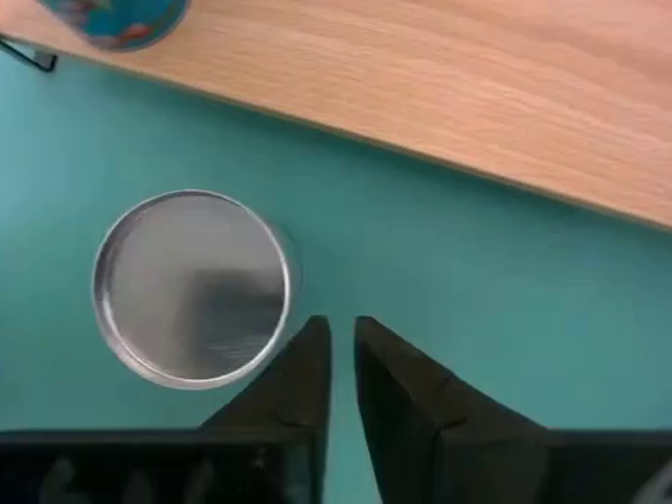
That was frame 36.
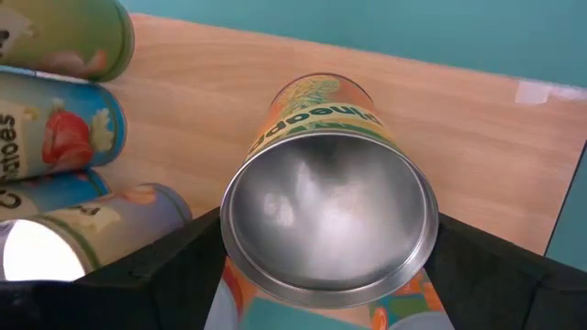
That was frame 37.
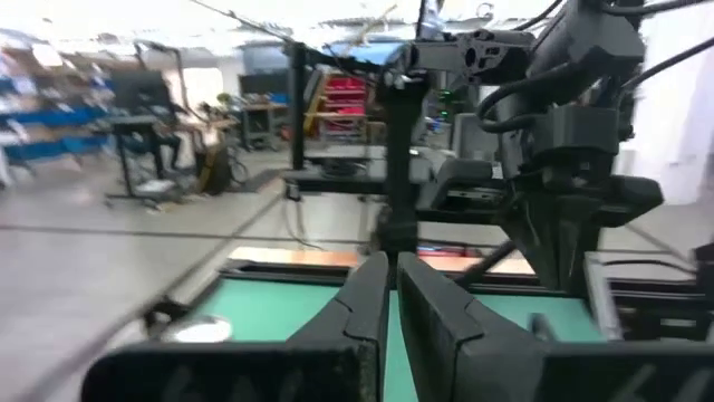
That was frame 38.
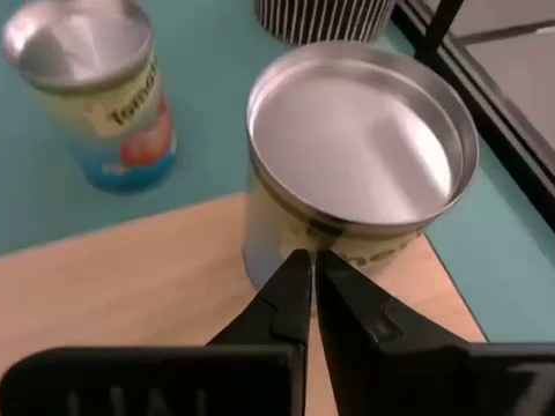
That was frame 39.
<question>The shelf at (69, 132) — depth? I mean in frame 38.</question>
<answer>5004 mm</answer>
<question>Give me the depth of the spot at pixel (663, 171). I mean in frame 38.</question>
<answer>3642 mm</answer>
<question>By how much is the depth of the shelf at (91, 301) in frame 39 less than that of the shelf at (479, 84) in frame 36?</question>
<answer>31 mm</answer>
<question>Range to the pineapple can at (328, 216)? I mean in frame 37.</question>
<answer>100 mm</answer>
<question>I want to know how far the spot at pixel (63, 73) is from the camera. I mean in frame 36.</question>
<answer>236 mm</answer>
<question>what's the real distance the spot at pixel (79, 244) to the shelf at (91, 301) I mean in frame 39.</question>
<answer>29 mm</answer>
